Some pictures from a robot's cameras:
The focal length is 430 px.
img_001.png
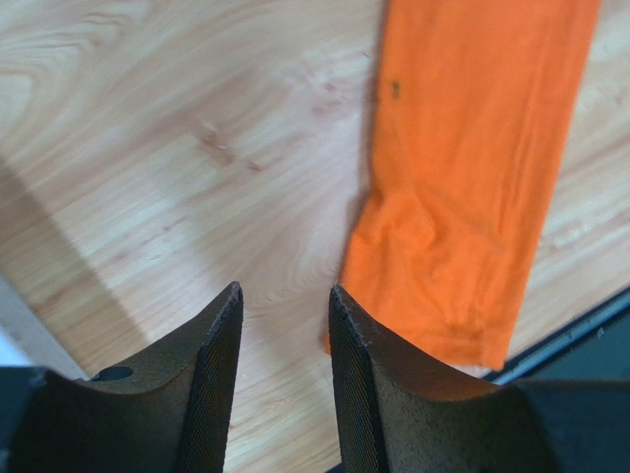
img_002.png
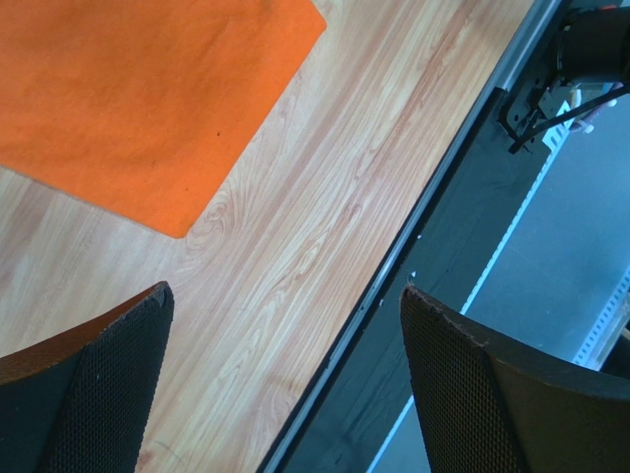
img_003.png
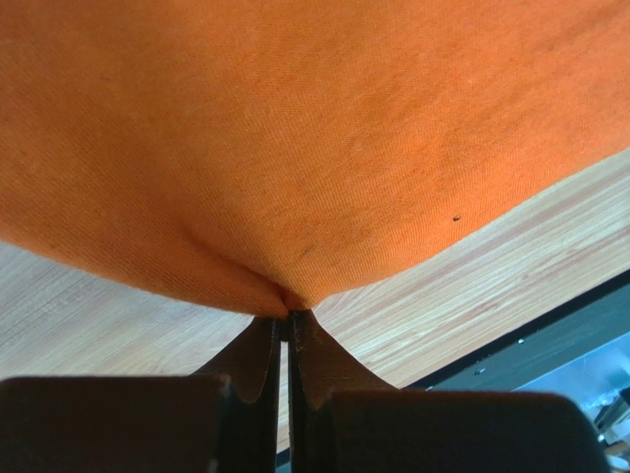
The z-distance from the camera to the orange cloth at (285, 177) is 10.9 centimeters.
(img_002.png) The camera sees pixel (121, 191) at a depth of 24.4 centimeters.
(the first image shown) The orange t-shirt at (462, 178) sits 34.2 centimeters from the camera.
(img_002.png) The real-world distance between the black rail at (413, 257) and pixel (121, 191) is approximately 27.2 centimeters.
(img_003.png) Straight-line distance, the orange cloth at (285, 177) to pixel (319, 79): 2.7 centimeters.
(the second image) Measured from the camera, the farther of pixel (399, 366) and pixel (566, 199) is pixel (566, 199).
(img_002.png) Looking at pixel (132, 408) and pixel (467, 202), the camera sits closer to pixel (132, 408).
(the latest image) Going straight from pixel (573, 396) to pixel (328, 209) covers 57.8 centimeters.
